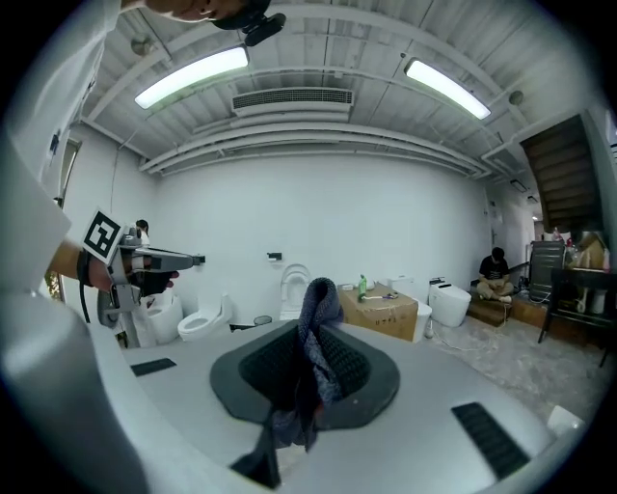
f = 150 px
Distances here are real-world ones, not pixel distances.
Pixel (303,232) and pixel (256,150) are 1.4 meters apart.
From the viewpoint of this photo, pixel (219,193) is 1.8 meters away.
As the crow flies, pixel (369,148) to pixel (407,328) is 2.3 meters.
From the lens, pixel (256,150) is about 1.8 meters away.
In the real scene, pixel (277,278) and pixel (219,193) are separated by 1.5 meters, point to point.
